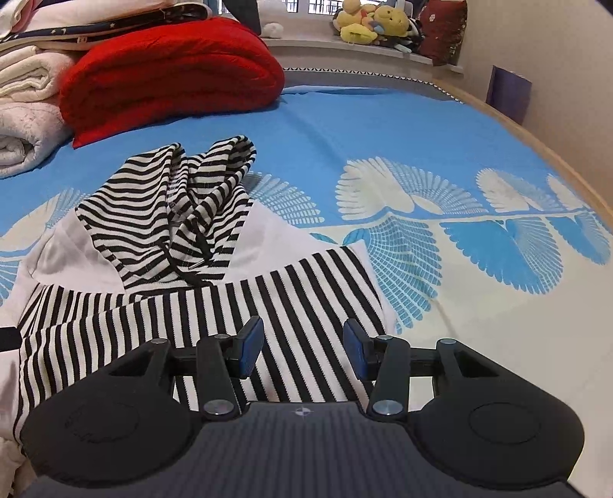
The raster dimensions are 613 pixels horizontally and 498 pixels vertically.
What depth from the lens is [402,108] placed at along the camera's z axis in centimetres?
73.7

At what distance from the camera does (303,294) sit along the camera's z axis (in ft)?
0.871

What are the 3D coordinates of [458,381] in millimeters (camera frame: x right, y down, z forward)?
(40, 32, 62)

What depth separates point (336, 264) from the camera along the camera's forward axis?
28.4 cm

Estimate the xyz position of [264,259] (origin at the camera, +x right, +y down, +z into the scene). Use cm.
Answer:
(-4.3, 0.2, 30.6)

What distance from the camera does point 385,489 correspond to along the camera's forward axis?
0.115 feet

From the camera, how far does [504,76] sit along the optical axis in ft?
2.761

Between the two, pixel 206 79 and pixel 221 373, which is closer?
pixel 221 373

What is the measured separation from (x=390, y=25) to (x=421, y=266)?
125.5 centimetres

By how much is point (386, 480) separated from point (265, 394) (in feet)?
0.611

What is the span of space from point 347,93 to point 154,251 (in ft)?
2.554

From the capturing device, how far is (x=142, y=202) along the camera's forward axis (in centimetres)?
34.0

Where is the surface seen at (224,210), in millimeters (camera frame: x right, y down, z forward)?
(-100, -58, 349)

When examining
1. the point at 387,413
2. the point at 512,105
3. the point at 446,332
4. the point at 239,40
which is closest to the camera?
the point at 387,413

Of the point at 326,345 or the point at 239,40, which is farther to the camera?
the point at 239,40

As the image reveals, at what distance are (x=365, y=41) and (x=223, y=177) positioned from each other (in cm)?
106.7

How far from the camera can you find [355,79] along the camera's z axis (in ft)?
3.057

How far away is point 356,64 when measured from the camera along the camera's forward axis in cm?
101.6

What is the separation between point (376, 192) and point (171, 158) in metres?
0.309

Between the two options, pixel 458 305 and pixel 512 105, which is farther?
pixel 512 105

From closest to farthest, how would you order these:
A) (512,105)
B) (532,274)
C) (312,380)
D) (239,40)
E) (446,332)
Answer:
(312,380) → (446,332) → (532,274) → (239,40) → (512,105)

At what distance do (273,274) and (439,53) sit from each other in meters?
1.367

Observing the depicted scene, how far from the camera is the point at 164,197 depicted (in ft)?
1.057
